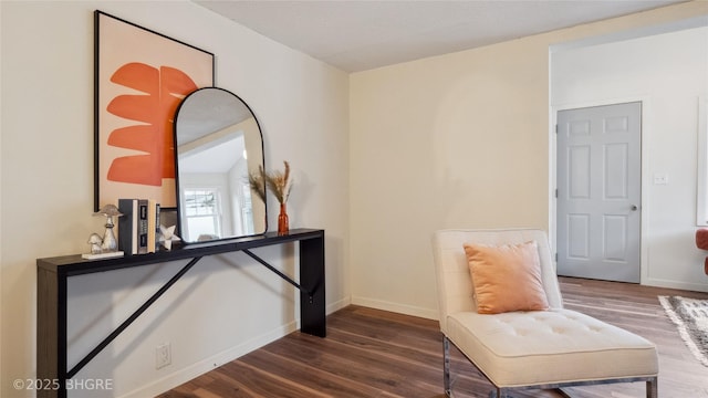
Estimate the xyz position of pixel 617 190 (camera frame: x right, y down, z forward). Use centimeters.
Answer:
(299, -9, 415)

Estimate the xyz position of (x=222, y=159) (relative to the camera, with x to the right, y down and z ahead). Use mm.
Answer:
(-819, -245, 2283)

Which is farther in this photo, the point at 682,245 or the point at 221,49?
the point at 682,245

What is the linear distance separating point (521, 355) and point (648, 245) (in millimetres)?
3630

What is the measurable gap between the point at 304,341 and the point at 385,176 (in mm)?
1575

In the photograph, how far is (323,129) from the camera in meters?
3.21

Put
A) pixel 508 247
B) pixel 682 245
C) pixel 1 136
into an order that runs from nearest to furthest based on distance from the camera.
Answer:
pixel 1 136, pixel 508 247, pixel 682 245

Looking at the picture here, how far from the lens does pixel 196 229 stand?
209cm

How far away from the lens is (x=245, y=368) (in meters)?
2.24

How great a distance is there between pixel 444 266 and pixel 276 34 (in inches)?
77.4

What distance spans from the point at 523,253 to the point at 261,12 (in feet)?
6.86

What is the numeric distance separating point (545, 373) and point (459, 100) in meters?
2.19

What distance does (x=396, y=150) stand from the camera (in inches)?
130

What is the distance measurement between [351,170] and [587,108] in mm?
2975

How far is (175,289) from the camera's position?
207 cm

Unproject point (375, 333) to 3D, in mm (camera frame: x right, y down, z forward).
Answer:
(165, 1027, 2793)

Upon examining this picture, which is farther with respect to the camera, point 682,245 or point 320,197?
point 682,245

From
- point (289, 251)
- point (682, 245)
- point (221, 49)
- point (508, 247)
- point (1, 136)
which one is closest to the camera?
point (1, 136)

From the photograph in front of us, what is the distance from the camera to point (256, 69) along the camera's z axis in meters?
2.57

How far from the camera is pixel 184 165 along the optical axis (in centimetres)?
205

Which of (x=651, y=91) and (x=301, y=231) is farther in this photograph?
(x=651, y=91)

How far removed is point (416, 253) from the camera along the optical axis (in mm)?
3221

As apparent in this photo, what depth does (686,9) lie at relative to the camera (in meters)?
2.26
